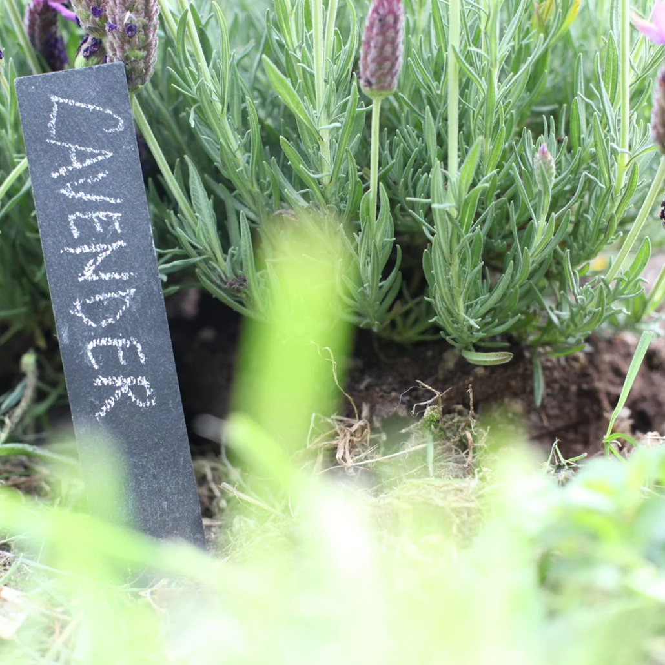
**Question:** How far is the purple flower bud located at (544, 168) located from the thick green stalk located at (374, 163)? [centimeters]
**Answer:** about 5.4 cm

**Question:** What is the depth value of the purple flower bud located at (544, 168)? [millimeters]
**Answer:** about 337 mm

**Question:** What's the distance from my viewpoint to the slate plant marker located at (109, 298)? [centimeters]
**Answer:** about 34.7 cm

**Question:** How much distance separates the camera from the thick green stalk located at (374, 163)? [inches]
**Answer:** about 13.0 in

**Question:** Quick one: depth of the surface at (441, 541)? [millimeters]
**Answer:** about 306 mm

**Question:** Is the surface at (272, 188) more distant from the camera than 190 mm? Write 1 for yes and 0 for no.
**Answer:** 1

